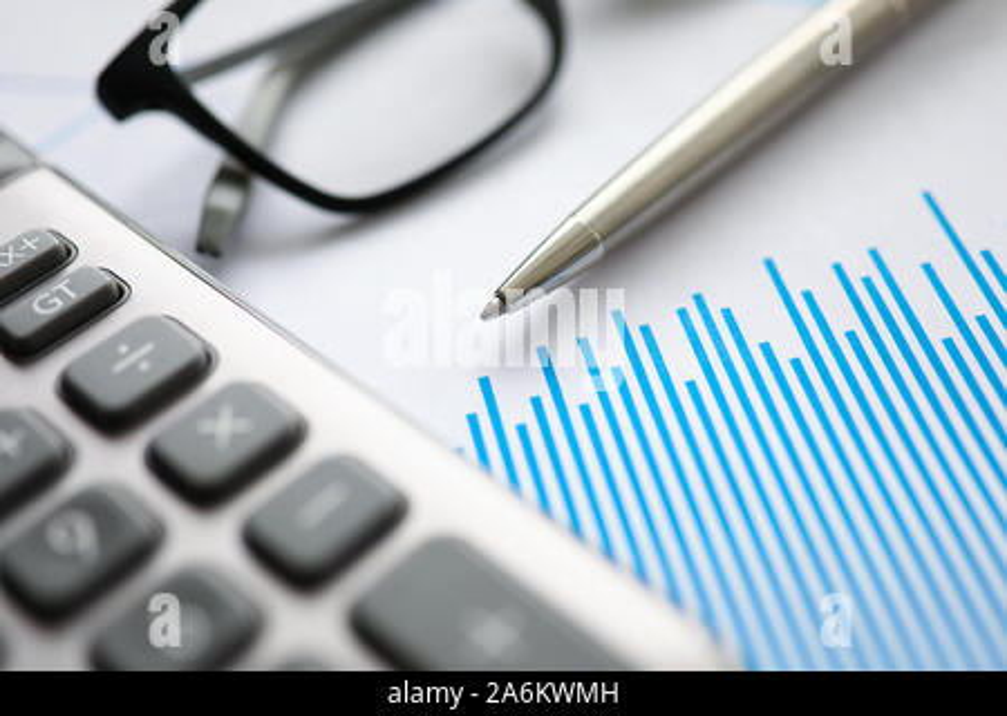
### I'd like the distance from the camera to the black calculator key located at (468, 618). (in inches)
4.5 inches.

